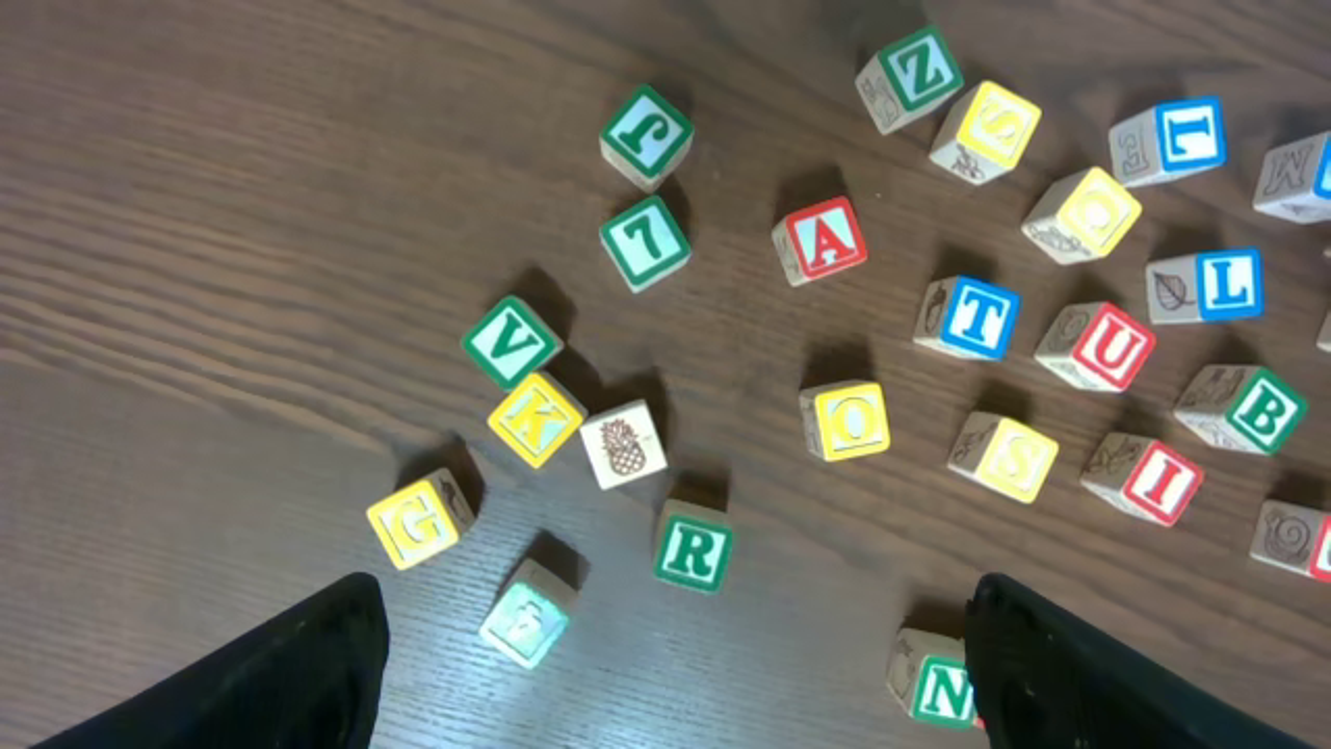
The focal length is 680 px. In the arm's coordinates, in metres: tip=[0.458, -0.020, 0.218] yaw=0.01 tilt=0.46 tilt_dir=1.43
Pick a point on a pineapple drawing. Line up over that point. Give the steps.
Pineapple drawing: at (620, 446)
Spot straight below the gripper: (633, 453)
Gap right in the image ≈ -0.005 m
Gap up in the image ≈ 0.003 m
Image right, in the arm's axes = (cos(yaw), sin(yaw)) = (cos(0.01), sin(0.01)) = (1.000, 0.010)
Image up, in the arm's axes = (-sin(yaw), cos(yaw)) = (-0.010, 1.000)
Move = gap right × image right + gap up × image up = -0.005 × (1.000, 0.010) + 0.003 × (-0.010, 1.000) = (-0.005, 0.003) m
New position = tip + move = (0.458, -0.020) + (-0.005, 0.003) = (0.453, -0.017) m
Distance to move = √((-0.005)² + 0.003²) = 0.006 m
Lined up to begin with (within 0.02 m)? 0.006 < 0.02, so yes
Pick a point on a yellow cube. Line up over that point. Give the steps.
Yellow cube: at (537, 417)
Spot straight below the gripper: (633, 453)
Gap right in the image ≈ -0.041 m
Gap up in the image ≈ 0.015 m
Image right, in the arm's axes = (cos(yaw), sin(yaw)) = (cos(0.01), sin(0.01)) = (1.000, 0.010)
Image up, in the arm's axes = (-sin(yaw), cos(yaw)) = (-0.010, 1.000)
Move = gap right × image right + gap up × image up = -0.041 × (1.000, 0.010) + 0.015 × (-0.010, 1.000) = (-0.041, 0.015) m
New position = tip + move = (0.458, -0.020) + (-0.041, 0.015) = (0.417, -0.005) m
Distance to move = √((-0.041)² + 0.015²) = 0.044 m
Lined up to begin with (within 0.02 m)? 0.044 ≥ 0.02, so no
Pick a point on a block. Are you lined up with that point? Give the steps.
Block: at (990, 121)
Spot straight below the gripper: (633, 453)
Gap right in the image ≈ 0.154 m
Gap up in the image ≈ 0.144 m
Image right, in the arm's axes = (cos(yaw), sin(yaw)) = (cos(0.01), sin(0.01)) = (1.000, 0.010)
Image up, in the arm's axes = (-sin(yaw), cos(yaw)) = (-0.010, 1.000)
Move = gap right × image right + gap up × image up = 0.154 × (1.000, 0.010) + 0.144 × (-0.010, 1.000) = (0.153, 0.146) m
New position = tip + move = (0.458, -0.020) + (0.153, 0.146) = (0.611, 0.126) m
Distance to move = √(0.153² + 0.146²) = 0.211 m
Lined up (within 0.02 m)? 0.211 ≥ 0.02, so no
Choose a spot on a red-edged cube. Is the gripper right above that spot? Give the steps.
Red-edged cube: at (816, 236)
Spot straight below the gripper: (633, 453)
Gap right in the image ≈ 0.078 m
Gap up in the image ≈ 0.093 m
Image right, in the arm's axes = (cos(yaw), sin(yaw)) = (cos(0.01), sin(0.01)) = (1.000, 0.010)
Image up, in the arm's axes = (-sin(yaw), cos(yaw)) = (-0.010, 1.000)
Move = gap right × image right + gap up × image up = 0.078 × (1.000, 0.010) + 0.093 × (-0.010, 1.000) = (0.077, 0.094) m
New position = tip + move = (0.458, -0.020) + (0.077, 0.094) = (0.535, 0.074) m
Distance to move = √(0.077² + 0.094²) = 0.122 m
Lined up (within 0.02 m)? 0.122 ≥ 0.02, so no
